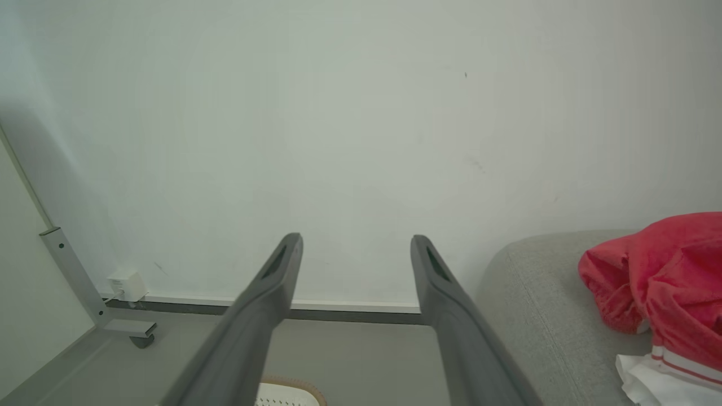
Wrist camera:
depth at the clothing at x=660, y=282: 21.1 centimetres
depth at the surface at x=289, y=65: 53.1 centimetres
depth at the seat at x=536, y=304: 33.7 centimetres
